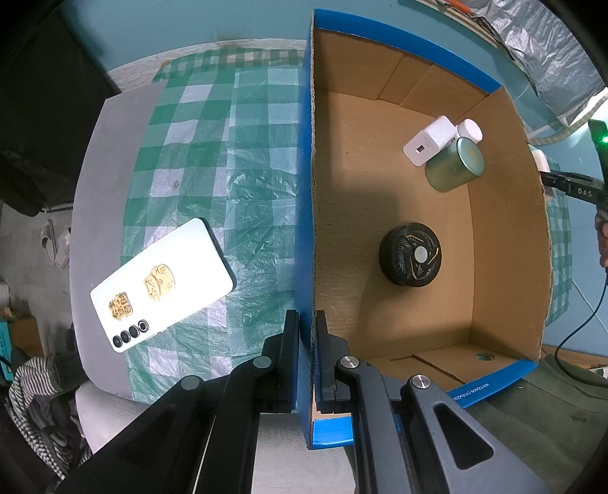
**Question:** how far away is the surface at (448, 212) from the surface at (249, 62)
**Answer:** Around 301 mm

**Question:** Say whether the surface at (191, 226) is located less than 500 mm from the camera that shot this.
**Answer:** Yes

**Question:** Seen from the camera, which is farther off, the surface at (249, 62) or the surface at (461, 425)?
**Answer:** The surface at (249, 62)

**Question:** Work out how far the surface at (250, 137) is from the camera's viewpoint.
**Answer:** Around 208 mm

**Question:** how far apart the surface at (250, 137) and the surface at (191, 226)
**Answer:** Around 105 mm

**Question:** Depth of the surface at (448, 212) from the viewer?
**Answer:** Around 228 mm

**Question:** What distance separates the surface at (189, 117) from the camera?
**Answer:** Around 201 mm

